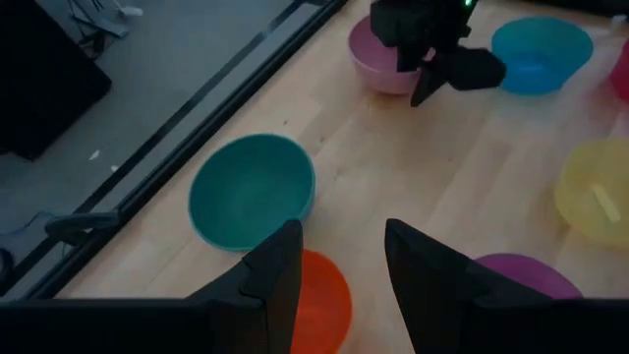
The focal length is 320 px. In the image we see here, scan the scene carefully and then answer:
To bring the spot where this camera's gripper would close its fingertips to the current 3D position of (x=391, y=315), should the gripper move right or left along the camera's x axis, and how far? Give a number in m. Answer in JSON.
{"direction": "right", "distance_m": 0.069}

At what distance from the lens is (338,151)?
1.480 feet

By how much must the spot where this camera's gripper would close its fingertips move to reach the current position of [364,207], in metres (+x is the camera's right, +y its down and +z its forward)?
(0.049, 0.016, 0.291)

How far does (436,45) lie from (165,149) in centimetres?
147.1

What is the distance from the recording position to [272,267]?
0.070 m

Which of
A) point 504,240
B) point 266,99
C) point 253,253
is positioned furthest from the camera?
point 266,99

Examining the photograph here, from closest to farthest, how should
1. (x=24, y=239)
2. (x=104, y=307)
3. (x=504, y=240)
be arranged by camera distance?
1. (x=104, y=307)
2. (x=504, y=240)
3. (x=24, y=239)

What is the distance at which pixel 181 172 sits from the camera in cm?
48.2

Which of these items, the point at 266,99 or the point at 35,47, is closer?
the point at 266,99

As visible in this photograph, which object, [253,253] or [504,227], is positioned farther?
[504,227]

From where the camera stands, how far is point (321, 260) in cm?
34.6

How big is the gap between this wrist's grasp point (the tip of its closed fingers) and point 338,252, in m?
0.277

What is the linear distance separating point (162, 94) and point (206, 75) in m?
0.267

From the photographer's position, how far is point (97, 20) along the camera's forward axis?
218.5 centimetres

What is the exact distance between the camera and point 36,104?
161.0 centimetres

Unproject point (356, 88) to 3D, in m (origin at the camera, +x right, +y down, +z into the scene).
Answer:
(0.063, -0.145, 0.508)

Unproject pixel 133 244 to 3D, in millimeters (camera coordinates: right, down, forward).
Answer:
(-253, 88, 434)

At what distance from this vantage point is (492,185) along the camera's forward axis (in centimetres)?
38.6

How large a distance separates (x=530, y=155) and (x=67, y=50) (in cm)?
207.2

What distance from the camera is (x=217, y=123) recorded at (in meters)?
0.510

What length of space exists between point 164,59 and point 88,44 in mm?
698

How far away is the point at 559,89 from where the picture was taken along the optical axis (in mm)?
441

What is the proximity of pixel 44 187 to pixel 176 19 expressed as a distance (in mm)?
1331

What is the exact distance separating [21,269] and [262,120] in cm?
151.4

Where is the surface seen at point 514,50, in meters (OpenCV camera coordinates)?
(0.294, -0.192, 0.468)

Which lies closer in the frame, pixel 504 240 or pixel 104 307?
pixel 104 307

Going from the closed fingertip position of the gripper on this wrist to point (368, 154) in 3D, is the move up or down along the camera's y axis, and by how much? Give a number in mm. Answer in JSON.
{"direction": "up", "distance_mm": 54}
